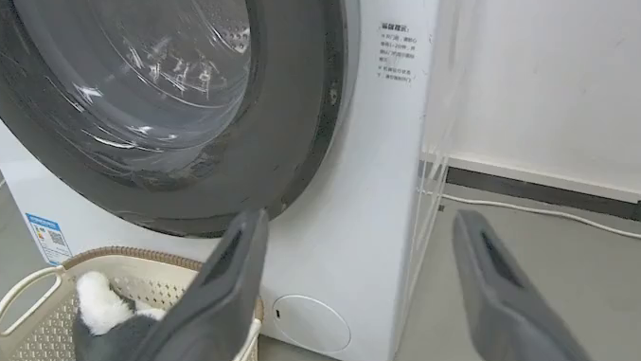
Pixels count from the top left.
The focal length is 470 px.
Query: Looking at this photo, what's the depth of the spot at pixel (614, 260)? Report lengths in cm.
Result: ~83.8 centimeters.
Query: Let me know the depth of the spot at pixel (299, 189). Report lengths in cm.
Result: ~43.6 centimeters.
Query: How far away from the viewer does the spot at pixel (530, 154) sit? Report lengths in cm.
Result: ~93.4 centimeters.
